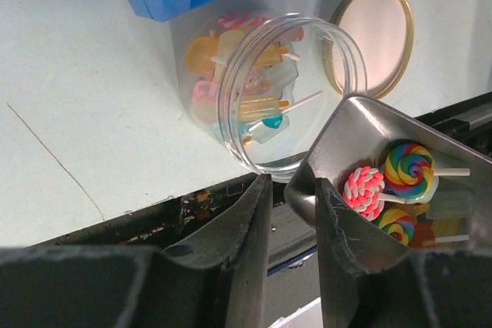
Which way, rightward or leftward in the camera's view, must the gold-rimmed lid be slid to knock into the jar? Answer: leftward
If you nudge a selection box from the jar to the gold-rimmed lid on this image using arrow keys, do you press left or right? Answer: right
